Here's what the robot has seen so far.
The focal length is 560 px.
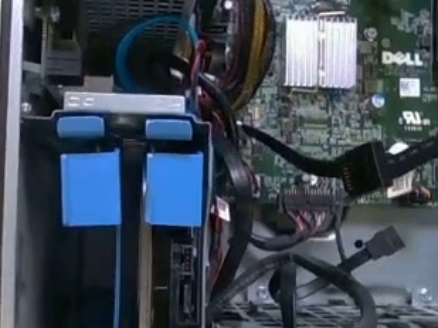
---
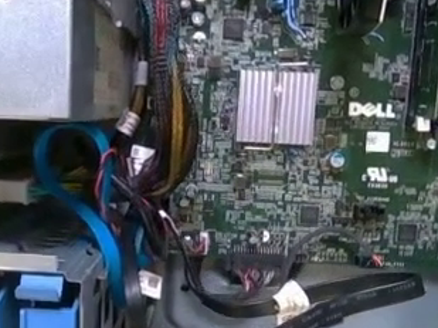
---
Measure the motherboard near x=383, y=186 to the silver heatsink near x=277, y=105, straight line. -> approximately 0.080 meters
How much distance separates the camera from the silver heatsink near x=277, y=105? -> approximately 0.315 meters
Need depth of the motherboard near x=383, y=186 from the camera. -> approximately 0.326 meters
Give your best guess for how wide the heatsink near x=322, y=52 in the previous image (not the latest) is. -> approximately 0.043 meters
